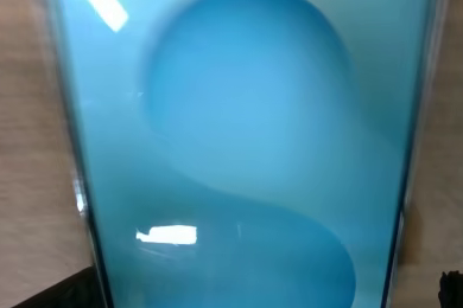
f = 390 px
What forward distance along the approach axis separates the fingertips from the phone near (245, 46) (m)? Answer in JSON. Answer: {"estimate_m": 0.008}
